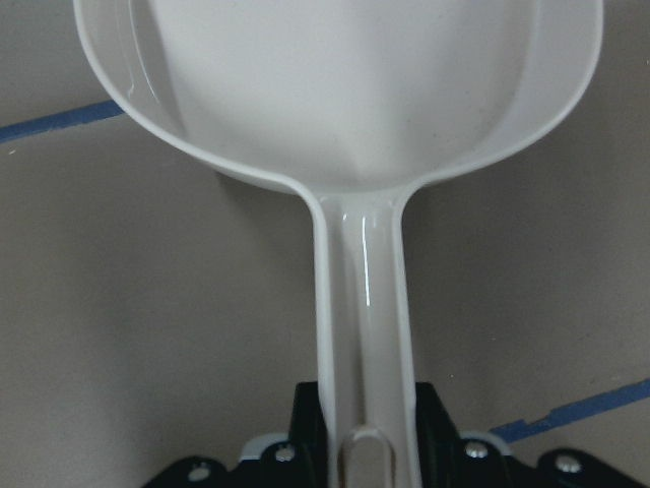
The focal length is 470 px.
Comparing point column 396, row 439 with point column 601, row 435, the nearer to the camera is point column 396, row 439.
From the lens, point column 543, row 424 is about 265 mm away.
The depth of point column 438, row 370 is 265 mm.
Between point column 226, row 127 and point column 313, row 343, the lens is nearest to point column 226, row 127.
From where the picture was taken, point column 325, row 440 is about 134 mm away.
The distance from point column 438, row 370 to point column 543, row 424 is 67 mm.
